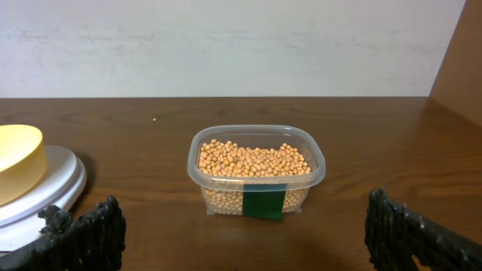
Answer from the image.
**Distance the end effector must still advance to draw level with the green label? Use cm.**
14.8 cm ahead.

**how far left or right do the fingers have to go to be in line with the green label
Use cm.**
It's 2.7 cm right.

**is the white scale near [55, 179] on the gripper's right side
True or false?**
false

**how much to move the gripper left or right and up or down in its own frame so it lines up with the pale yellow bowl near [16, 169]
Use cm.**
You'd move 23.0 cm left and 6.6 cm down.

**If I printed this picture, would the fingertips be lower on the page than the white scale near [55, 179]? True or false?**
True.

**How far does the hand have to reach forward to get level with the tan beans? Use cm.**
That'd be 20.6 cm.

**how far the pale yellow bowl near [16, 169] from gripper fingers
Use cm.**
That's about 27.6 cm.

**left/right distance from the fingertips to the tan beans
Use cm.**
2.0 cm right, more or less.

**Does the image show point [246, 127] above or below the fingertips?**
Point [246, 127] appears above the fingertips in the image.

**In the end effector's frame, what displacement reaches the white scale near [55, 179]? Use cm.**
The gripper should go 22.6 cm left, 10.3 cm down and 17.4 cm forward.

